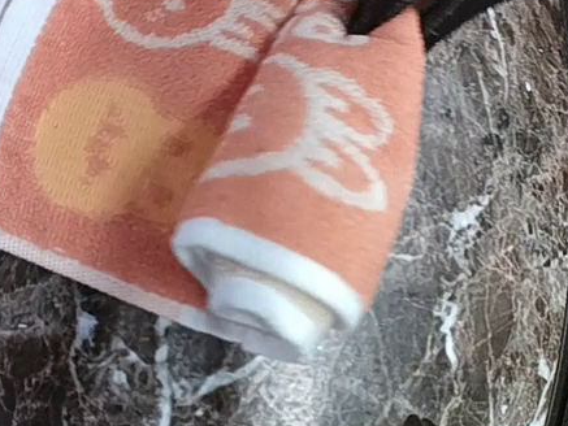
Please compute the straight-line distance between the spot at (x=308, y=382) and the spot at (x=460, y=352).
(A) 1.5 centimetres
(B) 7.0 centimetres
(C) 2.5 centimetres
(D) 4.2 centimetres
(B)
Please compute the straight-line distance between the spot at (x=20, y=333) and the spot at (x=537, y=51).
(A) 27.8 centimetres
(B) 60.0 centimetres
(A)
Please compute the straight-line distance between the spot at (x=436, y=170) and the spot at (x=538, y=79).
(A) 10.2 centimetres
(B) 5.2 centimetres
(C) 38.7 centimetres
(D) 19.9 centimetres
(A)
